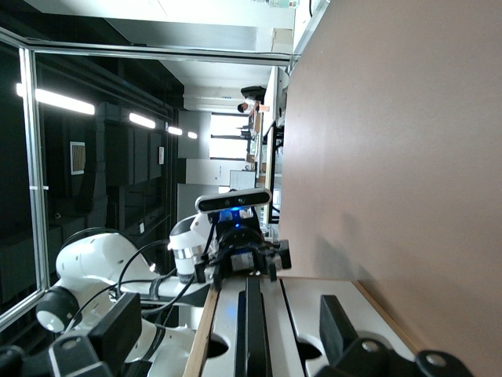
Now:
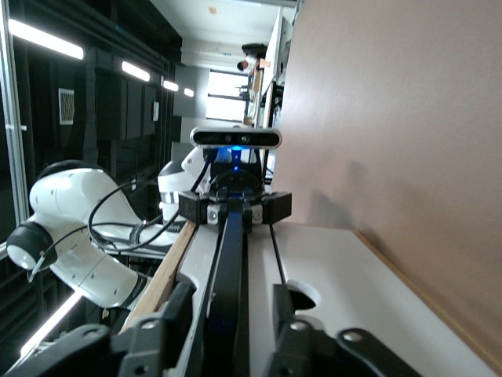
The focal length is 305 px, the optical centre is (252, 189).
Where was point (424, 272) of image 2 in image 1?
[409, 317]
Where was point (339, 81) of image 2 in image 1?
[331, 141]
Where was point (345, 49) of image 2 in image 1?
[333, 115]
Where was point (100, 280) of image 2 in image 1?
hidden
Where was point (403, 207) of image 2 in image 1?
[389, 261]
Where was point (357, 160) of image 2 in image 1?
[351, 215]
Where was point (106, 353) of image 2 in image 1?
on the gripper
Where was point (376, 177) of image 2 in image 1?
[367, 233]
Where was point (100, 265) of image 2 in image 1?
hidden
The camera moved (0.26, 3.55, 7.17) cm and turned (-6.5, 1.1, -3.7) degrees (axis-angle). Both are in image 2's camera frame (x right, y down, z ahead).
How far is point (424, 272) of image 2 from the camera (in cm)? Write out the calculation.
In image 1: (409, 317)
Lens distortion: small
With the camera's turn undone = (409, 317) rotated by (6.5, -1.1, 3.7) degrees = (388, 286)
Disparity in x = 388 - 424 = -36 px
Pixels from centre = 388 - 252 = 136 px
Depth = (focal length × move right - pixels from centre × move ahead) / disparity = (305 × 0.26 - 136 × 7.17) / (-36) = (79.3 - 975.12) / (-36) = -895.82 / (-36) = 24.9 cm
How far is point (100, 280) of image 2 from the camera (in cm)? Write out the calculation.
In image 1: hidden, so can't triangulate
Estimated depth ≈ 70.3 cm
